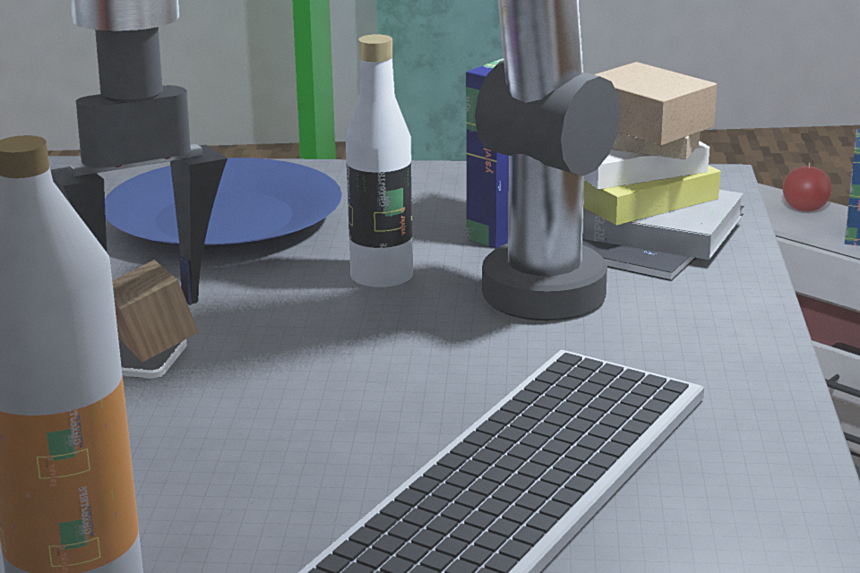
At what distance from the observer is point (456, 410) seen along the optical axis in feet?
4.091

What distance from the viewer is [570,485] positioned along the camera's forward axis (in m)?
1.110

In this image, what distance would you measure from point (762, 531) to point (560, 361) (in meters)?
0.261

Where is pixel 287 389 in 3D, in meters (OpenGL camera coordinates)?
(-0.118, -0.085, -1.282)

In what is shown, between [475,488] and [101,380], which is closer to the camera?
[101,380]

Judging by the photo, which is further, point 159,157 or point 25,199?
point 159,157

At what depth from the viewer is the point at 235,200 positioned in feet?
5.447

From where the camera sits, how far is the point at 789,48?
4431 millimetres

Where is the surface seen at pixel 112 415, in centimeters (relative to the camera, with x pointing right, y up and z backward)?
(-19.6, -8.0, -96.1)

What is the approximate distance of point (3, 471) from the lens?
0.957 metres

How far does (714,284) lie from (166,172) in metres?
0.613

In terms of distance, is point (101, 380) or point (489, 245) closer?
point (101, 380)

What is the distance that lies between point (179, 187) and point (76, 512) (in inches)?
9.15

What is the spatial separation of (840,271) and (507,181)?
115.7 cm

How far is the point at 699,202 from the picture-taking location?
5.082 feet

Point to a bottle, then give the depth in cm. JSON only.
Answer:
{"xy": [59, 384], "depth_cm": 92.6}

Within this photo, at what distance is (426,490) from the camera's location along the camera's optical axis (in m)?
1.107

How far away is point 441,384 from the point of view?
1.287 meters
